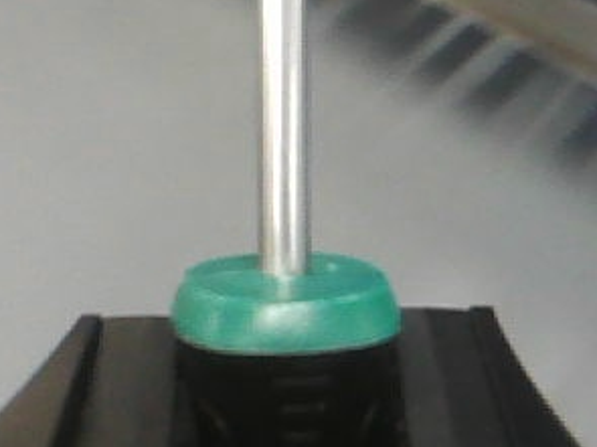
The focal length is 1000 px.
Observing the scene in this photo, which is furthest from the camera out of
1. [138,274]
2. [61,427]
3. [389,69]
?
[389,69]

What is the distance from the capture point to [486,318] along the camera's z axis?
11.1cm

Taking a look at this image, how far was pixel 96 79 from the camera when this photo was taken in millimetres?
1554

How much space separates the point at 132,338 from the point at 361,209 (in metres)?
1.334

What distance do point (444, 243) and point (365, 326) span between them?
132.1 cm

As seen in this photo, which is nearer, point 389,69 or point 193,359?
point 193,359

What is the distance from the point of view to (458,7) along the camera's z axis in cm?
129.6

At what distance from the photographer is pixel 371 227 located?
1417mm

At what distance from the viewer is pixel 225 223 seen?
139.7 cm

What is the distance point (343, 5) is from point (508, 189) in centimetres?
47.1

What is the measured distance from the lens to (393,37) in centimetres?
168.7

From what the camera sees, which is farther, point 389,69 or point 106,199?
point 389,69

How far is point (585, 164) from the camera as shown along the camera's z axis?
60.47 inches

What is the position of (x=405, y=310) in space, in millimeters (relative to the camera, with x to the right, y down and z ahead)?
(12, 10, 113)

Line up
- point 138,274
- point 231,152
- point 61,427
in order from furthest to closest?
point 231,152 > point 138,274 > point 61,427

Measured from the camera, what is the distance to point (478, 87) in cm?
162.2

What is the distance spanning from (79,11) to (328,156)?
516mm

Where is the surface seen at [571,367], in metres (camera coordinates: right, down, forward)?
(0.348, 0.182, 1.309)

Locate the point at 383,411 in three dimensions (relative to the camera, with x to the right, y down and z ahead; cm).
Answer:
(0.9, 1.9, 10.5)

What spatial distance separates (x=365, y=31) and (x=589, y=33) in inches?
21.48

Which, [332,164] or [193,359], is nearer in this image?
[193,359]

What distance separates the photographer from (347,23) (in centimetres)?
170.0

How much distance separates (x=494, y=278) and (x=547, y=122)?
337 millimetres
